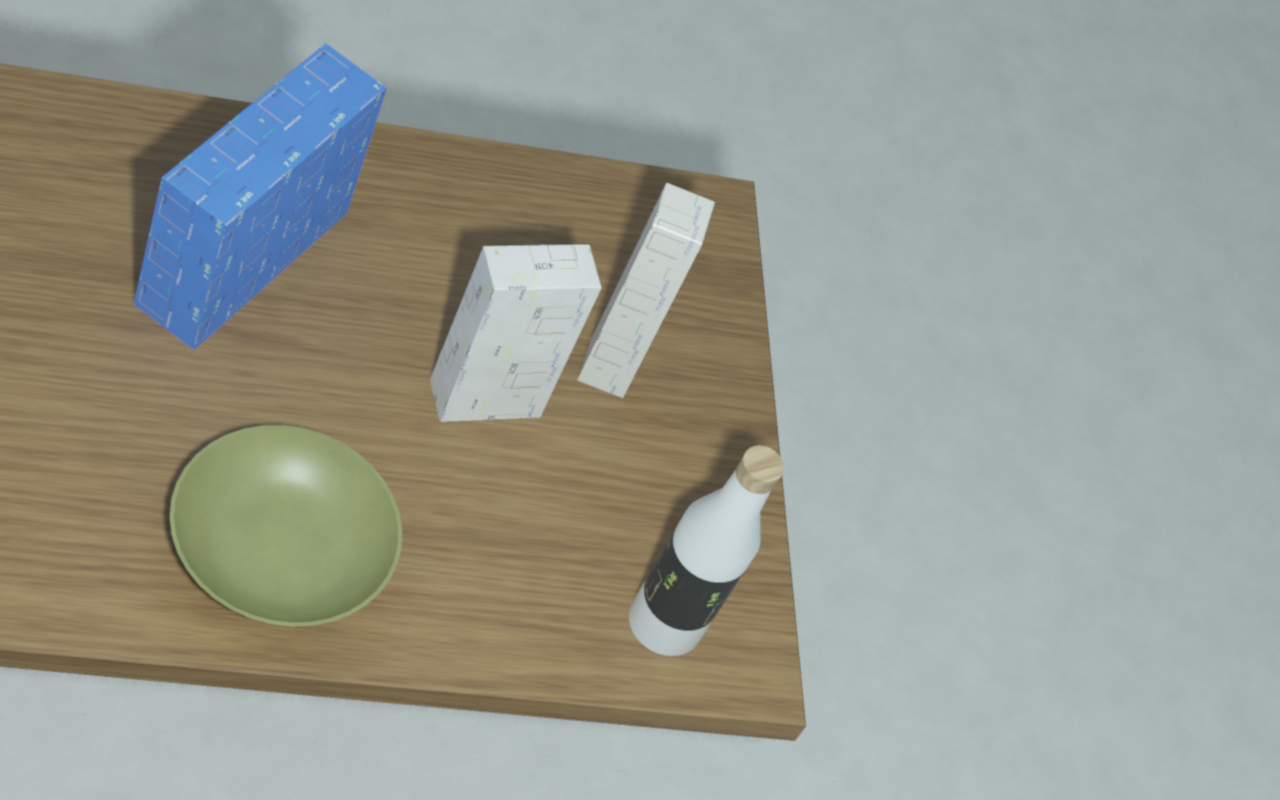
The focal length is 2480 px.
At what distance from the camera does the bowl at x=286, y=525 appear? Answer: 6.1 ft
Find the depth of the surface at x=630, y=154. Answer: 10.5 ft
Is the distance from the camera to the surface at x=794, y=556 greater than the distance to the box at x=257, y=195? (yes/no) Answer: yes
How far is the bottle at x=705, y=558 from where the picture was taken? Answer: 5.9 ft
